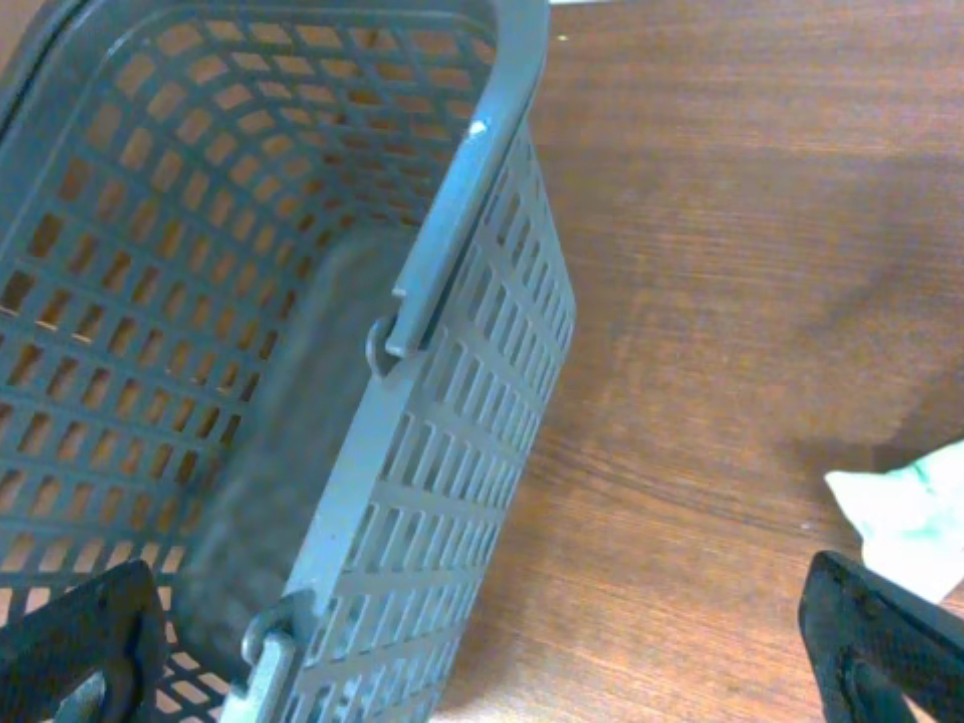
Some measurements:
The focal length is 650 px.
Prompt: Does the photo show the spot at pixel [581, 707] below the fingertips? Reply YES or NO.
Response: YES

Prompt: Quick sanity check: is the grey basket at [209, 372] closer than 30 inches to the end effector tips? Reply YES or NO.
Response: YES

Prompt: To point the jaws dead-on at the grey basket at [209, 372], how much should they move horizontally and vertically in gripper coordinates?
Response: left: 8.2 inches, down: 5.8 inches

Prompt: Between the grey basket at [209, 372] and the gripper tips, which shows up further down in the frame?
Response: the gripper tips

